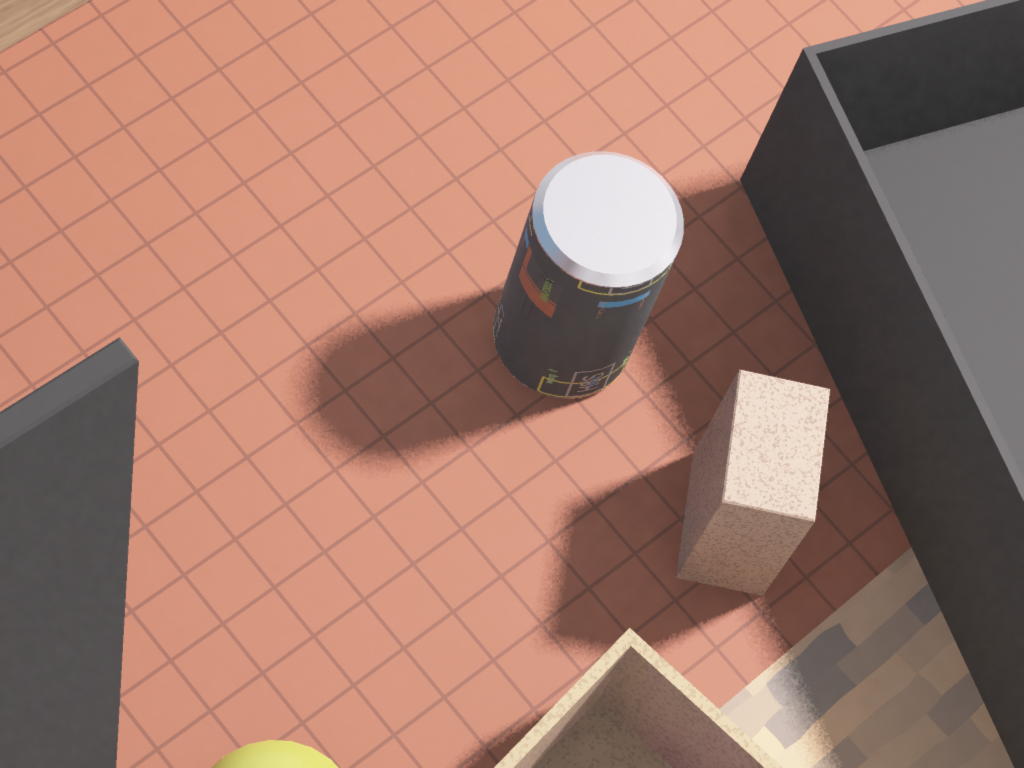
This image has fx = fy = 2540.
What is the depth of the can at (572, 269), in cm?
110.6
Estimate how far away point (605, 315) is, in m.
1.097
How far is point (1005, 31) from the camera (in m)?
1.191
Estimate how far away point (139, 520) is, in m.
1.121
